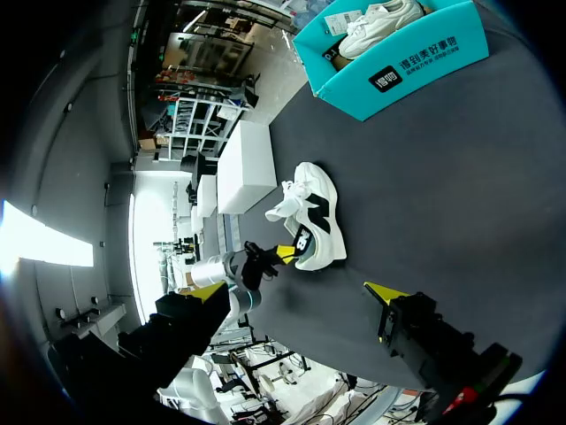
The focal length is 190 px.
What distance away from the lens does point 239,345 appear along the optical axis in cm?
187.4

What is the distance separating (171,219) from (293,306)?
4.359 meters

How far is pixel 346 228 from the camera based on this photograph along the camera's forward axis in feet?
1.455

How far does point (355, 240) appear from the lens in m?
0.421

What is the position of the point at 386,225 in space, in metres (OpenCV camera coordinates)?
(0.189, 0.015, 0.355)

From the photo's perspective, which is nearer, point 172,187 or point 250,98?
point 250,98

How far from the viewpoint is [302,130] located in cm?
57.4

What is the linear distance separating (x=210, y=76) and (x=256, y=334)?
13.926ft

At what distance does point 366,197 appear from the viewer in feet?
1.296

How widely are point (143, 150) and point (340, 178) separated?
552.8 centimetres

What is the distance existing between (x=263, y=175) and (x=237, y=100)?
124.31 inches

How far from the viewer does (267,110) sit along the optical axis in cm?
245.7

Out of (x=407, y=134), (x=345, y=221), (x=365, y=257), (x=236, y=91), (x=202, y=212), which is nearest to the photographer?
(x=407, y=134)

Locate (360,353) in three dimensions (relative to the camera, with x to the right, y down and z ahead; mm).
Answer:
(173, 366, 382)

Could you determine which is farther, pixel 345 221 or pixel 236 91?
pixel 236 91

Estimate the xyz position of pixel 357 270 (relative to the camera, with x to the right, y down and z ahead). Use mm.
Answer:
(146, 124, 412)

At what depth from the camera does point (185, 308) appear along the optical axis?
0.065 metres

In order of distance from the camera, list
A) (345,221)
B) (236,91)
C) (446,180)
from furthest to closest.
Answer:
(236,91) > (345,221) > (446,180)

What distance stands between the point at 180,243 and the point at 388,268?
1.789 m

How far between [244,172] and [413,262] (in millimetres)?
575

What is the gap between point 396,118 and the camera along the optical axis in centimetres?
31.5

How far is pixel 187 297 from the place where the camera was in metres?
0.073
